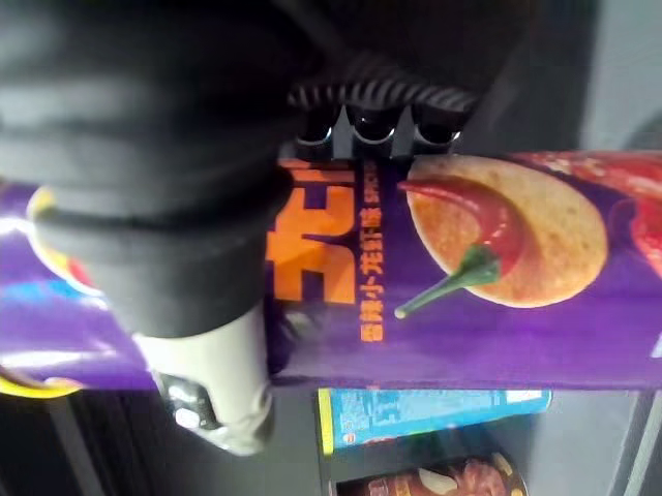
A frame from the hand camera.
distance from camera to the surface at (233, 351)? About 6.8 centimetres.
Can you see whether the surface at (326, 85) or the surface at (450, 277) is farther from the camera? The surface at (450, 277) is more distant.
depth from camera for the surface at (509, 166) The camera is 9.5 centimetres from the surface at (509, 166).
